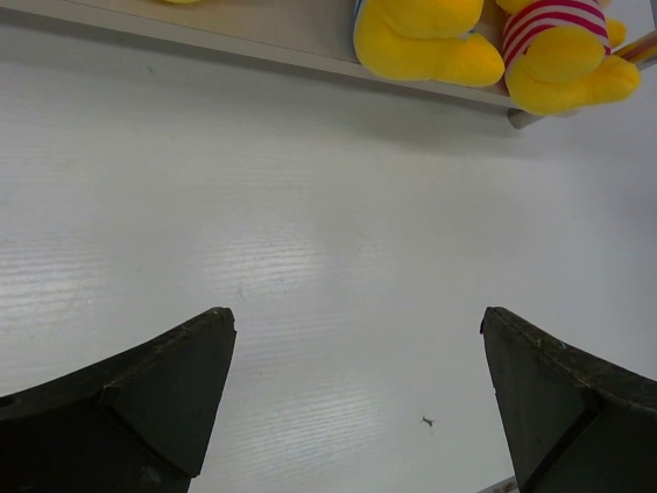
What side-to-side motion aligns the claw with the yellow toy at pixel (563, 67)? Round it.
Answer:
About 14 centimetres to the right.
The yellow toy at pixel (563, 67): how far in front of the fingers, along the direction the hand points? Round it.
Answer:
23 centimetres more.
